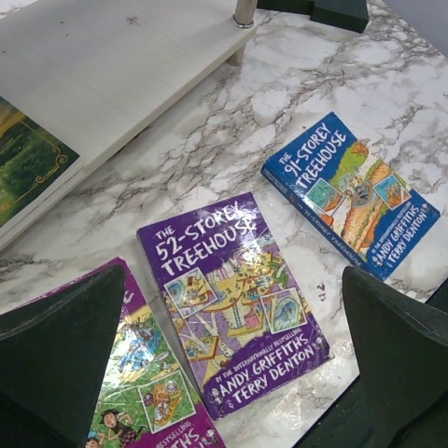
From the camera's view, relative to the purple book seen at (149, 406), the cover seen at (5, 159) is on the left.
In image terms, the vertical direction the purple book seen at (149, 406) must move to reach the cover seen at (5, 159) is up.
